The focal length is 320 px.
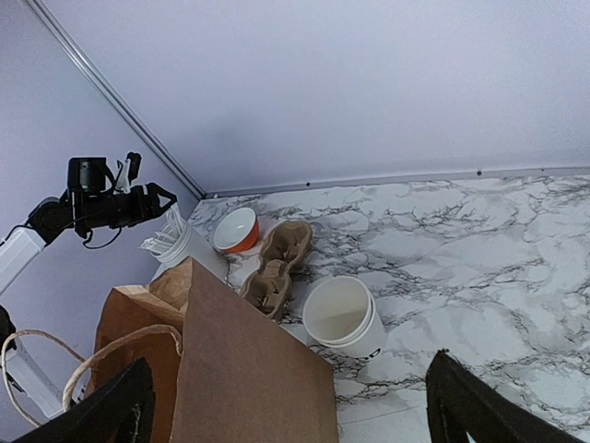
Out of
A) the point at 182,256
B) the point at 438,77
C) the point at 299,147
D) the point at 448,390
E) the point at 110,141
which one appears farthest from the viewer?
the point at 110,141

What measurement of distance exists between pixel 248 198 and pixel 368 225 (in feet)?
1.271

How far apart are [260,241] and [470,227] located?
1.480ft

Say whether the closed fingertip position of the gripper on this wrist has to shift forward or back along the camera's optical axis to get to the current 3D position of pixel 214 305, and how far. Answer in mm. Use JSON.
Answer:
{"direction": "forward", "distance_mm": 155}

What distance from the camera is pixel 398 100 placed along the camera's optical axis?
513 mm

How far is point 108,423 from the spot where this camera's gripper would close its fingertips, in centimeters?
5.7

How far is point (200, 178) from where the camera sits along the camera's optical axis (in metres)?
1.015

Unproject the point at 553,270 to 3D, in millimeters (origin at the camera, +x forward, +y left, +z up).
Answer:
(343, -384, -75)

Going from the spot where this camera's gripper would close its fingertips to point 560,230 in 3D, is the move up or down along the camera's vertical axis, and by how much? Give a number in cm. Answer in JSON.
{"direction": "up", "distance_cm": 3.4}

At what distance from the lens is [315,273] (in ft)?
1.916

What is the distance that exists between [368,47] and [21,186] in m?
0.850

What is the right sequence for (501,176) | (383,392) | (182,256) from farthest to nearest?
1. (182,256)
2. (501,176)
3. (383,392)

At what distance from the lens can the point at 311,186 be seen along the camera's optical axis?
782 mm

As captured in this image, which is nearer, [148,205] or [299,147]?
[148,205]

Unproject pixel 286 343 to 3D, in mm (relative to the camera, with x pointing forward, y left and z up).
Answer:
(336, 1, -139)

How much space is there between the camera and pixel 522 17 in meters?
0.299

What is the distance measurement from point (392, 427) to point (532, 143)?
51.7 cm

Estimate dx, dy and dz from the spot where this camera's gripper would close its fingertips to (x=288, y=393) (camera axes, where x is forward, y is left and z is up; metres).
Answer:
(0.194, 0.001, -0.124)

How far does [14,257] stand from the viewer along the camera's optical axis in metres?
0.391

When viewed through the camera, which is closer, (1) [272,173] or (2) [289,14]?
(2) [289,14]

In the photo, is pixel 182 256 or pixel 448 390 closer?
pixel 448 390

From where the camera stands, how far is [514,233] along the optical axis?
416 mm

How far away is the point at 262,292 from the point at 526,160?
0.570m

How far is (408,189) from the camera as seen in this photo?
0.596 meters

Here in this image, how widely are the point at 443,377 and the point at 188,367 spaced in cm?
16.1

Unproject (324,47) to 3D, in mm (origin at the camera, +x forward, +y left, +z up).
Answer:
(491, -63, 294)

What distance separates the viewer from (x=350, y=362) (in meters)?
0.436
